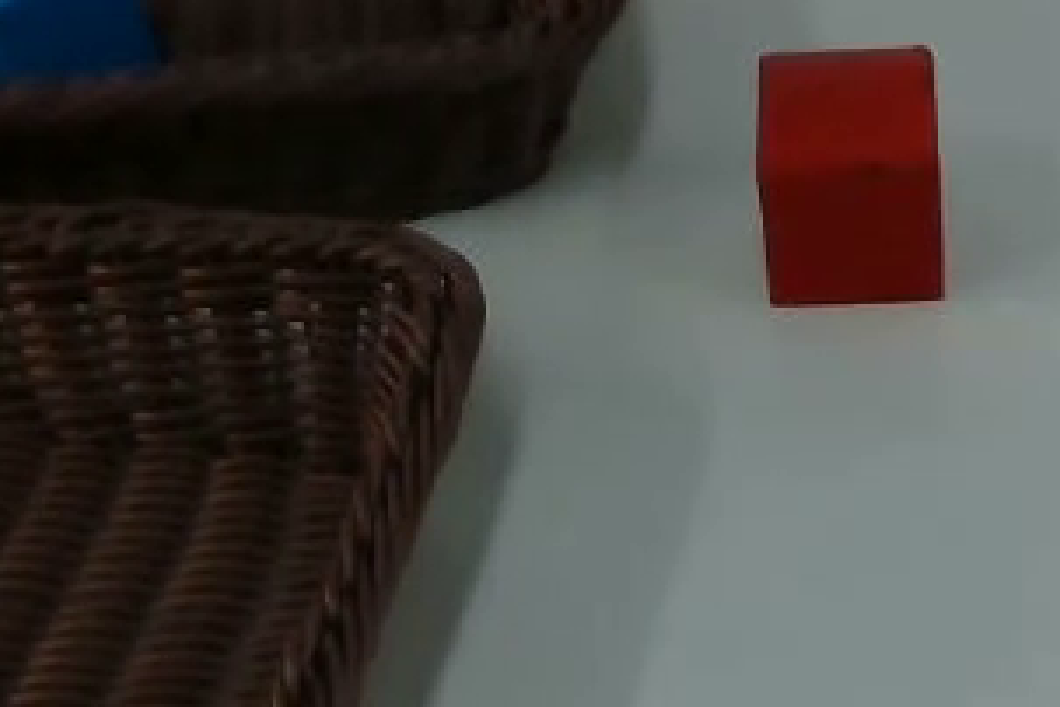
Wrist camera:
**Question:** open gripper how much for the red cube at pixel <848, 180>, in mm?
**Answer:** 48 mm

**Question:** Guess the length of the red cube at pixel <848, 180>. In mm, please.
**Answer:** 67 mm

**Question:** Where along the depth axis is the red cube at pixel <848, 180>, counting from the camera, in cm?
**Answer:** 55.8 cm

